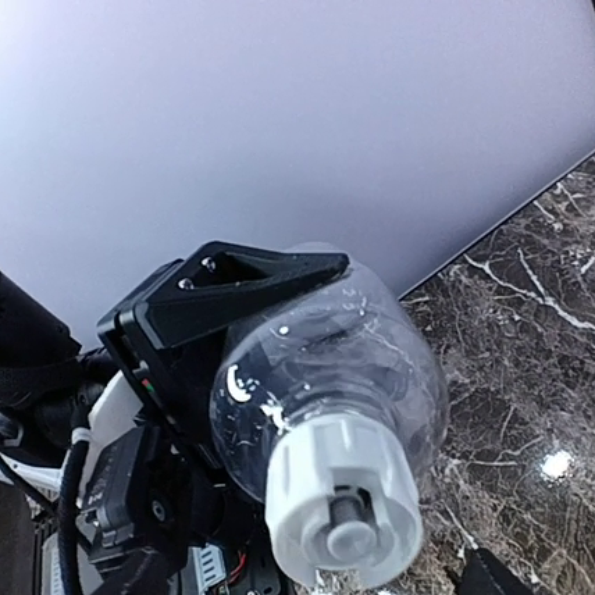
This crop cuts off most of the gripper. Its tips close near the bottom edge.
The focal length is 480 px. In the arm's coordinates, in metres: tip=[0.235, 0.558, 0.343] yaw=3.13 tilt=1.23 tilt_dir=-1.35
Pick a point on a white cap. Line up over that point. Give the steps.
White cap: at (345, 506)
Going straight down, the gripper lands at: (313, 576)
Offset right in the image: about 0.011 m
Offset up in the image: about 0.013 m
Image right, in the arm's axes = (cos(yaw), sin(yaw)) = (cos(3.13), sin(3.13)) = (-1.000, 0.012)
Image up, in the arm's axes = (-sin(yaw), cos(yaw)) = (-0.012, -1.000)
Move = offset right * image right + offset up * image up = 0.011 * (-1.000, 0.012) + 0.013 * (-0.012, -1.000) = (-0.011, -0.013) m
Target = tip + move = (0.235, 0.558) + (-0.011, -0.013) = (0.224, 0.545) m
Length of the move = sqrt((-0.011)^2 + (-0.013)^2) = 0.017 m
Already lined up (within 0.02 m)? 0.017 < 0.02, so yes
